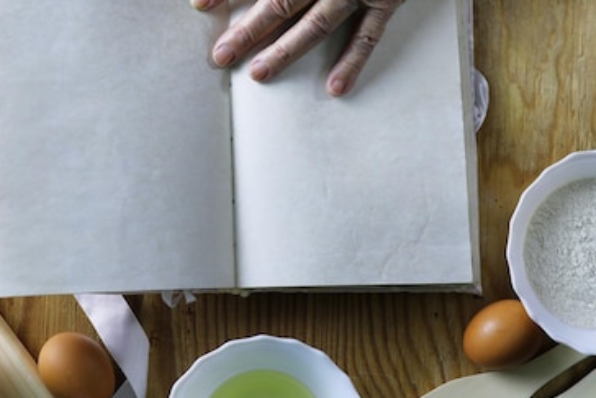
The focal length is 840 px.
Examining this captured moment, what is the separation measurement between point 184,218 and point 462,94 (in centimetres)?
28

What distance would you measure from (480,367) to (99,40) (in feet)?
1.54

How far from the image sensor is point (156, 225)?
2.32ft

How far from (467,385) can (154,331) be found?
0.30m

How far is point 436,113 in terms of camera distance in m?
0.78

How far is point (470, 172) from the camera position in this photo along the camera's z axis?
2.60 feet

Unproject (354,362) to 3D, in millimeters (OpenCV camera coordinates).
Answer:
(54, 159, 820)

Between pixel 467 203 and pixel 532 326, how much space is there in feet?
0.42

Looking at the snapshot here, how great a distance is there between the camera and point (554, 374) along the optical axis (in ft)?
2.68

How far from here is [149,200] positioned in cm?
71

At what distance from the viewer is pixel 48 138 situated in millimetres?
697

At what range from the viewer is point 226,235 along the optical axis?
0.74 m

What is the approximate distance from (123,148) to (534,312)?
388 mm

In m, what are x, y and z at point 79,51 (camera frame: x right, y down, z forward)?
(-0.19, -0.12, 0.71)

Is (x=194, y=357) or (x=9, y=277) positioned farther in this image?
(x=194, y=357)

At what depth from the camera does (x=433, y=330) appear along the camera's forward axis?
0.83m

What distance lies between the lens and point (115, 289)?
69cm

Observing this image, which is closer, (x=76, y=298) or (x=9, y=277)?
(x=9, y=277)

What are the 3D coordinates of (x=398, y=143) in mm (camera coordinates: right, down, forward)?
(91, -51, 771)

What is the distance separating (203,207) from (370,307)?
0.21 m
